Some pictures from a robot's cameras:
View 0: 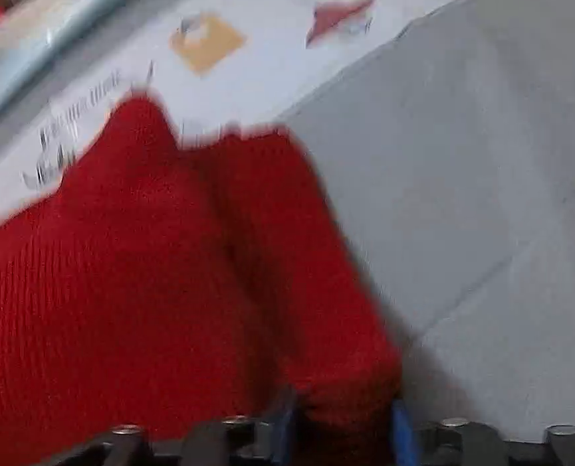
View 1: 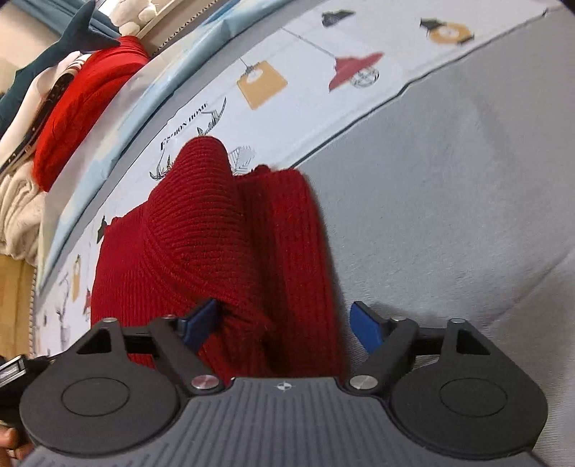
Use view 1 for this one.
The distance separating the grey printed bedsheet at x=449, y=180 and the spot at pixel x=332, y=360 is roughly fifteen centimetres.
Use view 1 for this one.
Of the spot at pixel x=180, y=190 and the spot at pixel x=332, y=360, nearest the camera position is the spot at pixel x=332, y=360.
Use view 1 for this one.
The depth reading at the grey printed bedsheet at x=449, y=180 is seventeen centimetres.
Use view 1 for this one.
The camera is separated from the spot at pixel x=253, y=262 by eighteen centimetres.
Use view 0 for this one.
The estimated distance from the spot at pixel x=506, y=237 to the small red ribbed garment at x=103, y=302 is twenty centimetres.
